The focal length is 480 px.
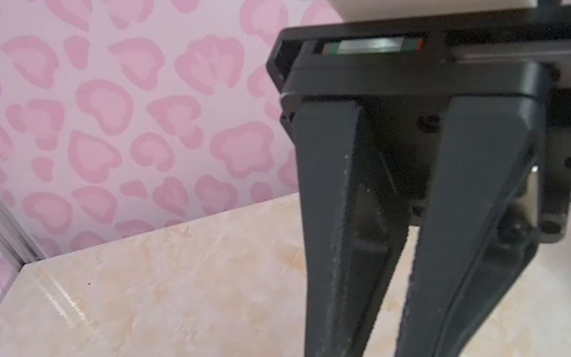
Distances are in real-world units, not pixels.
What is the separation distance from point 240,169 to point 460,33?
1.913 feet

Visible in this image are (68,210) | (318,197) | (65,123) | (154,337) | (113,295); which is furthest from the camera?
(68,210)

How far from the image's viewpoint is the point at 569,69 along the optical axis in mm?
116

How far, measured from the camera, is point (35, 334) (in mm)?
573

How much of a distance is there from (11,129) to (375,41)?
0.655 meters

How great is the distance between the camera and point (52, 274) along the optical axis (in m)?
0.667

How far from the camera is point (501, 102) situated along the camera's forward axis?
112mm

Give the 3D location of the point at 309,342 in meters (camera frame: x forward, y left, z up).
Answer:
(0.119, -0.006, -0.039)

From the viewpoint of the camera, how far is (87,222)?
29.22 inches

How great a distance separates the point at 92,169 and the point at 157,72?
6.73 inches

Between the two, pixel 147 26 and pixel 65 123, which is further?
pixel 65 123

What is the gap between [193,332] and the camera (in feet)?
1.616

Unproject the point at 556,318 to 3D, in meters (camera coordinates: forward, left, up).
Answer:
(0.375, -0.221, -0.107)

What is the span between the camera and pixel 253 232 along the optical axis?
1.958 ft

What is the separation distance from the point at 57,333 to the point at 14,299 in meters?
0.132

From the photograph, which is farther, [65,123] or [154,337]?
[65,123]

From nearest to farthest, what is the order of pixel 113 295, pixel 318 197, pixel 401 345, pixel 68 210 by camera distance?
pixel 401 345, pixel 318 197, pixel 113 295, pixel 68 210

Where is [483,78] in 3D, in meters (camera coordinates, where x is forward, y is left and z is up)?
(0.116, -0.047, 0.021)

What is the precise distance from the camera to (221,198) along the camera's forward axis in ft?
2.368

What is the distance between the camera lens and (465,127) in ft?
0.372

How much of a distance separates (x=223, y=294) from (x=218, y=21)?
30.4 cm

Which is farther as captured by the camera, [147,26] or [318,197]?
[147,26]

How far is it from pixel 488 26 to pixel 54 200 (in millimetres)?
717
